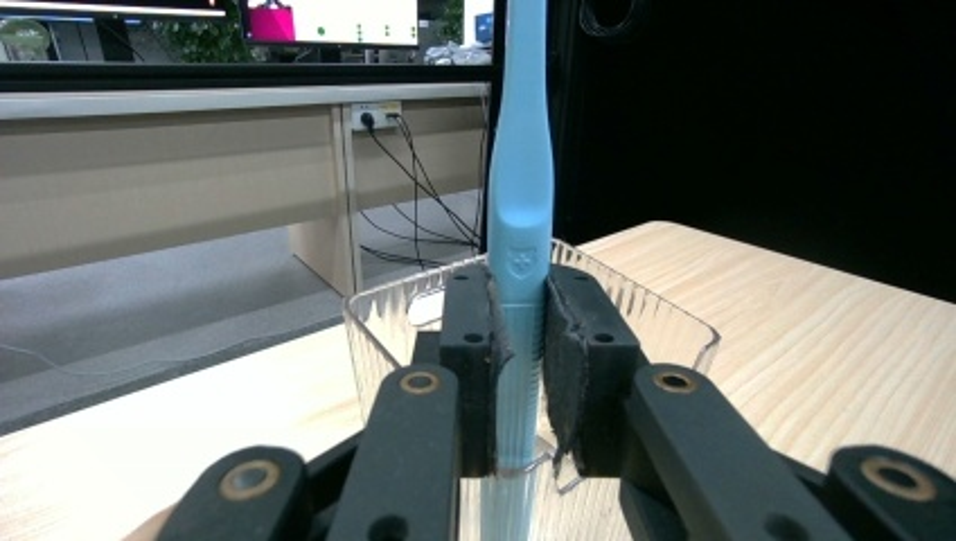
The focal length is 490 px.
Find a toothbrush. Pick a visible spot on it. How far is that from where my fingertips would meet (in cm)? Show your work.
Where the fingertips would meet: pixel (519, 303), depth ≈ 11.4 cm
Toothbrush: pixel (521, 165), depth ≈ 9.2 cm
Forward = object depth - fingertip depth = 9.2 - 11.4 = -2.2 cm
Right of the fingertips ≈ -0.1 cm
Down from the fingertips ≈ -2.7 cm
Straight-line distance = √(forward² + right² + down²) = √((-2.2)² + (-0.1)² + (-2.7)²) = 3.5 cm
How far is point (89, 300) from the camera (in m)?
1.672
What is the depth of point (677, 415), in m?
0.064
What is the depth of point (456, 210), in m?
1.738
